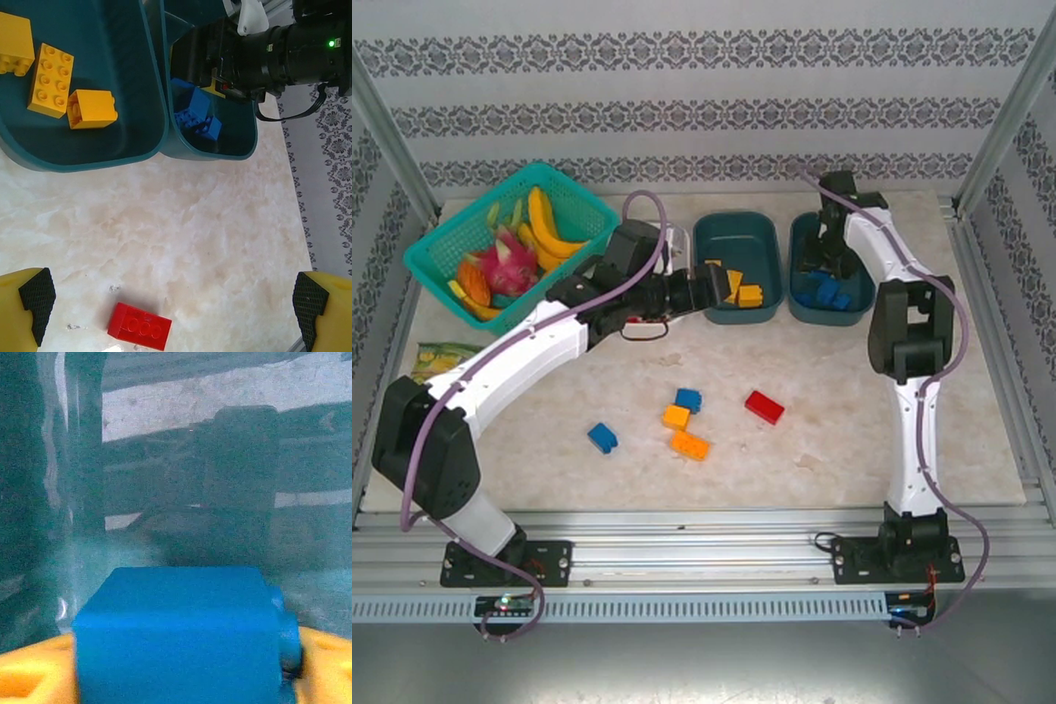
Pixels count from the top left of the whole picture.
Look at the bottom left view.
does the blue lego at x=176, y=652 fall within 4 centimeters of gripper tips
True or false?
true
